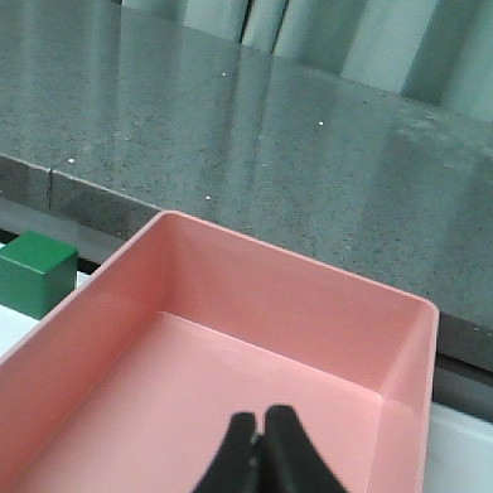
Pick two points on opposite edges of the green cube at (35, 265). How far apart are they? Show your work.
Physical size: about 6.7 cm
Endpoints: (19, 312), (46, 237)
Size in pixels = sqrt((46 - 19)^2 + (312 - 237)^2) = 80 px
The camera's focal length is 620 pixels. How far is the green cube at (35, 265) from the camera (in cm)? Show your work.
Distance = focal length * physical size / size in pixels = 620 * 6.7 / 80 = 51.9 cm
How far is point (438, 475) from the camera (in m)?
0.48
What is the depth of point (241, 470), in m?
0.09
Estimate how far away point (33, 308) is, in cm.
52.3
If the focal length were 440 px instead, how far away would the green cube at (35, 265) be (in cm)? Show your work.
Distance = focal length * physical size / size in pixels = 440 * 6.7 / 80 = 36.9 cm
